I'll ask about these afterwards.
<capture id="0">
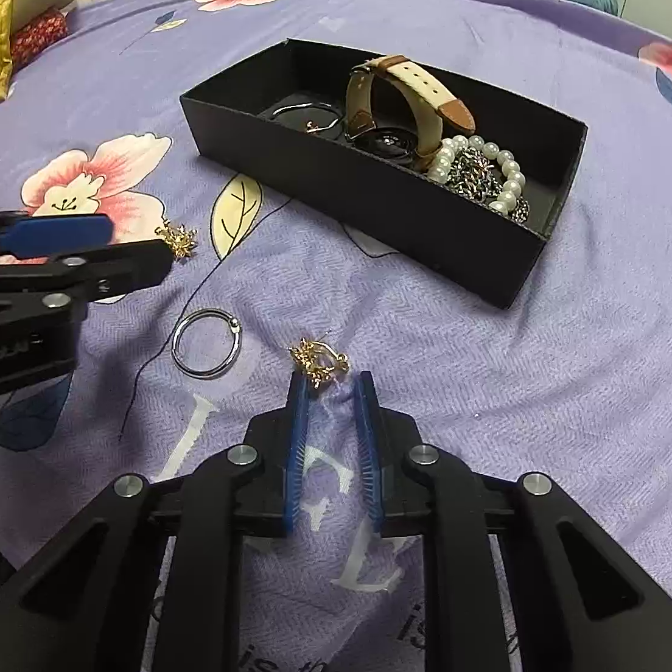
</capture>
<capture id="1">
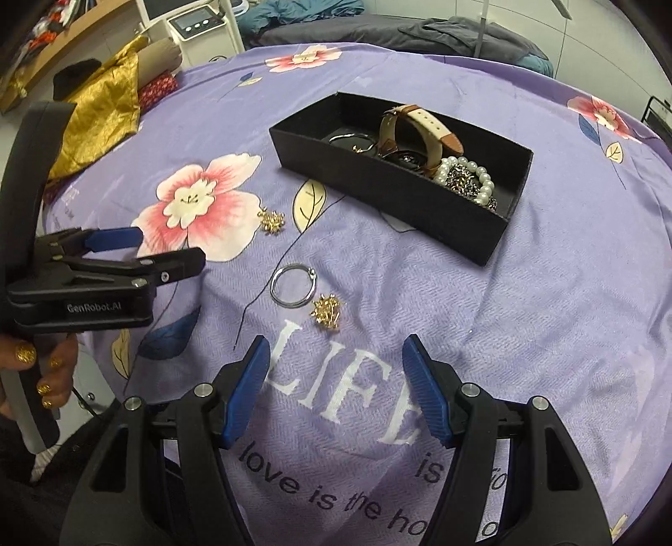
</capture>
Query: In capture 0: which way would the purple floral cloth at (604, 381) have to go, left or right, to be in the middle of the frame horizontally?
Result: left
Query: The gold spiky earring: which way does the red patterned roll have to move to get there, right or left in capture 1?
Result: right
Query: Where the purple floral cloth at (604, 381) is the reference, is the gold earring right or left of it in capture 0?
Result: left
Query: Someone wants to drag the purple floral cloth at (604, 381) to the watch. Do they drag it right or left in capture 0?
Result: left
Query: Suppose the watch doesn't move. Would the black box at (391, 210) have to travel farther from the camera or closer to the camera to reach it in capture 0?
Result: farther
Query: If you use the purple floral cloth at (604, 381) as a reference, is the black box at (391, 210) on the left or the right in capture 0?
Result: left
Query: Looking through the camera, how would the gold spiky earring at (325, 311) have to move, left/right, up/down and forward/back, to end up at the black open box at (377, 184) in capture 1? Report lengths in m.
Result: 0.033 right, 0.079 up and 0.020 forward
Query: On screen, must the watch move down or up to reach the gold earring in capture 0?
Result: down
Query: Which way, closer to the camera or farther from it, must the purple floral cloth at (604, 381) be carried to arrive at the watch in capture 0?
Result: farther
